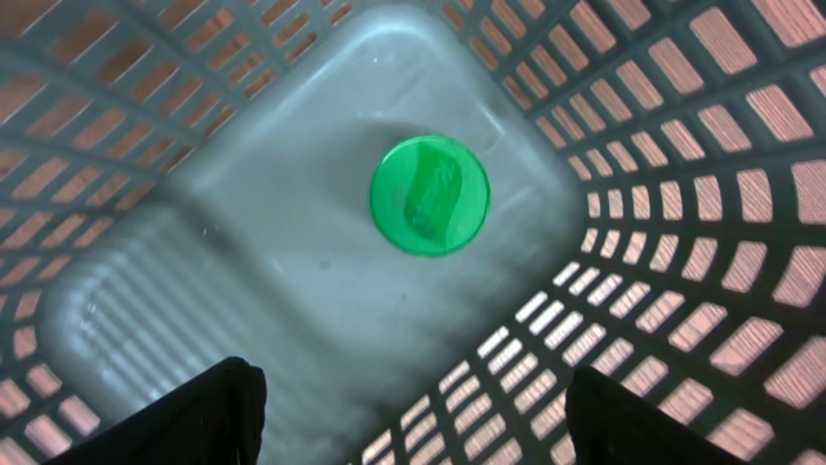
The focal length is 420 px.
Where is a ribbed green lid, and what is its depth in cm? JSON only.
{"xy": [429, 187], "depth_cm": 22.2}
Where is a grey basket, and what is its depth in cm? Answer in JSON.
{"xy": [211, 262], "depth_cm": 29.9}
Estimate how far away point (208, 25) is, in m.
0.201
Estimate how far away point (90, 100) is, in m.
0.185
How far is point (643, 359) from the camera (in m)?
0.188
